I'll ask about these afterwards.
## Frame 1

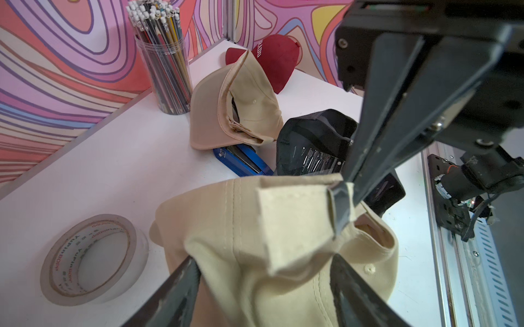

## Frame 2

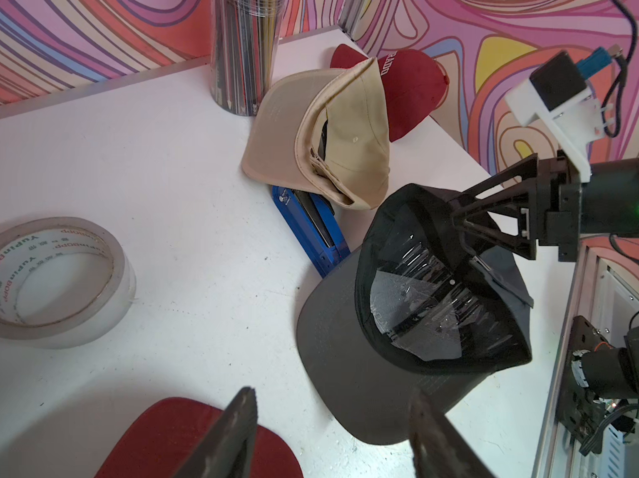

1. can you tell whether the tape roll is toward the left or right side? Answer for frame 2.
left
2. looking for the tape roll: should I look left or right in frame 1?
left
